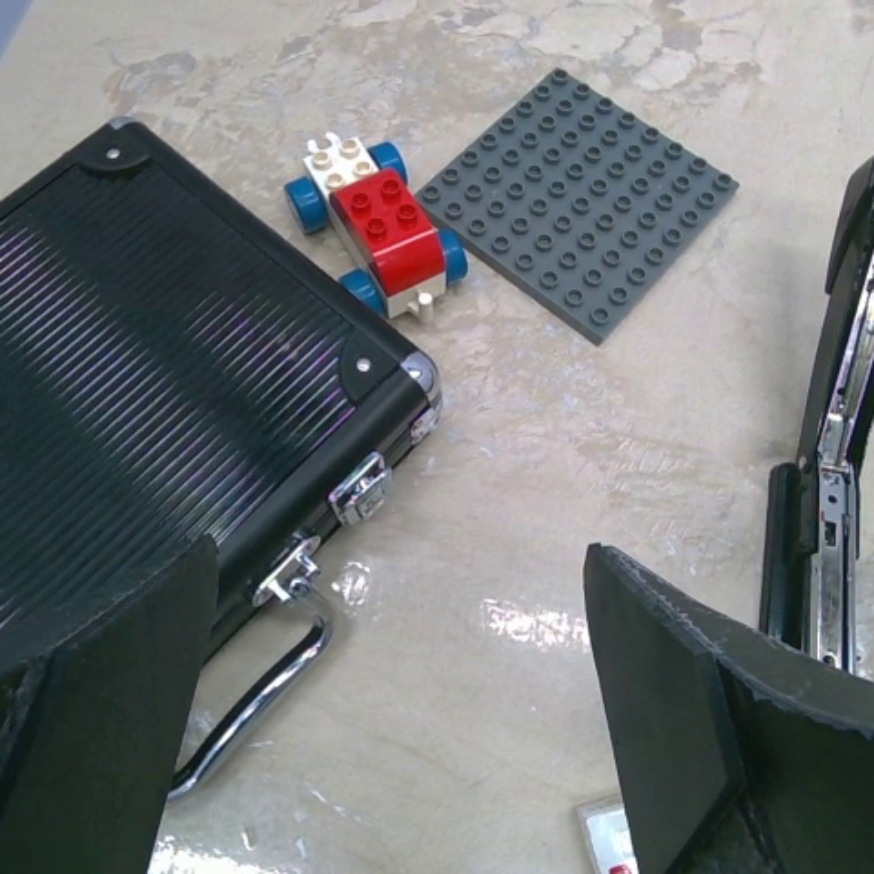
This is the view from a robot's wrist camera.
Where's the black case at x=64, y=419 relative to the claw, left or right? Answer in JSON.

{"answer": "left"}

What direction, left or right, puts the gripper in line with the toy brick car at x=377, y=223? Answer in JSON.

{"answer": "left"}

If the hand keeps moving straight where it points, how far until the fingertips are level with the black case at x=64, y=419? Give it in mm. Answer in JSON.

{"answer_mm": 110}

